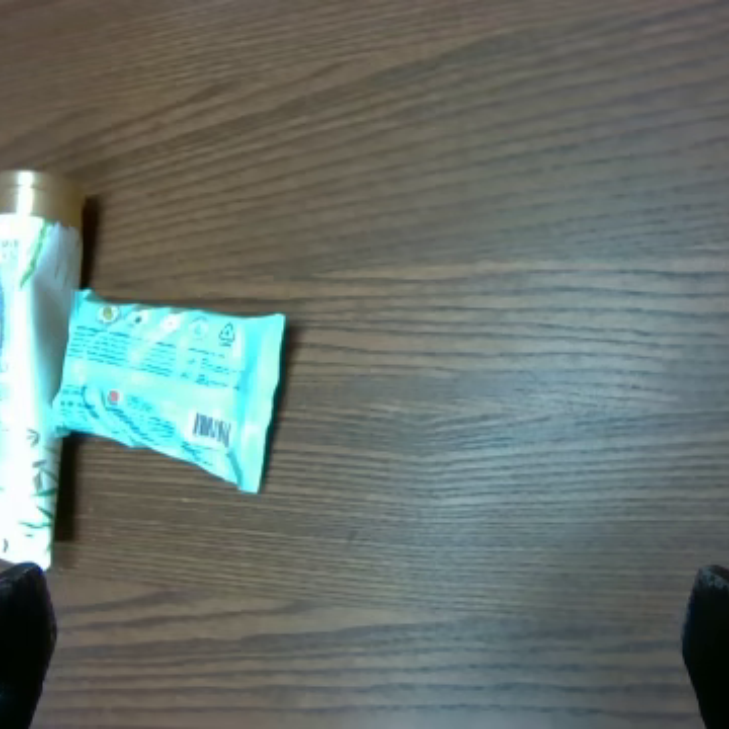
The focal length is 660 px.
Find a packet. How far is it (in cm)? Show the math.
Location: (171, 377)
Edges: (63, 368), (271, 404)
Size in the image = √((271 − 63)² + (404 − 368)²) = 211 px
Physical size ≈ 11.2 cm
Depth = focal length × physical size ÷ size in the image = 660 × 11.2 ÷ 211 = 35.0 cm
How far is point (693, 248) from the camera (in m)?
0.290
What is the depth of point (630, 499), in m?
0.282
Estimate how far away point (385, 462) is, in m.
0.317
